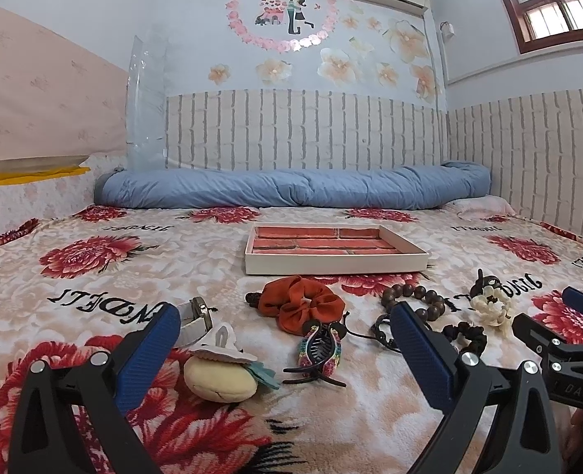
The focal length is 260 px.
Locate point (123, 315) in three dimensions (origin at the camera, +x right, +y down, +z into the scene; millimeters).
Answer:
(-209, 99, 259)

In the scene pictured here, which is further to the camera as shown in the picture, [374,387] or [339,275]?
[339,275]

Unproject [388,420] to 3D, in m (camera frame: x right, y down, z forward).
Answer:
(0.073, 0.136, 0.144)

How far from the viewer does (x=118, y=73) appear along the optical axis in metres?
0.964

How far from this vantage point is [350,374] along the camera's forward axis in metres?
0.202

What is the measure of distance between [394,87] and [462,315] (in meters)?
1.562

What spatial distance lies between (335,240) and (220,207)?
56.6cm

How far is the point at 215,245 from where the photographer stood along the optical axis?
532 mm

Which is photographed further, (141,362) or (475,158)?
(475,158)

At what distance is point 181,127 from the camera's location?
1.308 m

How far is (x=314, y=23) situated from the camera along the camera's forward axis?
1.188 meters

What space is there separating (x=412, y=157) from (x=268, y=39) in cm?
117.6

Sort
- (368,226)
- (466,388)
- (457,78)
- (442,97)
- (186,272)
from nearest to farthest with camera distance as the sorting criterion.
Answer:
1. (466,388)
2. (186,272)
3. (368,226)
4. (457,78)
5. (442,97)

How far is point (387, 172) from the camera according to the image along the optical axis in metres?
1.170

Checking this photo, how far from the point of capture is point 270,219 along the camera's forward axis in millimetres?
832

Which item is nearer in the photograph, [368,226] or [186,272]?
[186,272]

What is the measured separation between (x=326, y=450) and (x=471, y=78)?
182.7cm

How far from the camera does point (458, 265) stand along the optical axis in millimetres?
450

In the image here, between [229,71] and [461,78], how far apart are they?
1.485m

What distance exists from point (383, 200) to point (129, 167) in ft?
4.617

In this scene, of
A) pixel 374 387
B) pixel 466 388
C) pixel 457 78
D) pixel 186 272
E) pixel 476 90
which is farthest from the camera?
pixel 457 78

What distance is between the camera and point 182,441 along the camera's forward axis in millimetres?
114

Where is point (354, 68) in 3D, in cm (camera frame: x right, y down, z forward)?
(39.6, -103.3, 129.5)
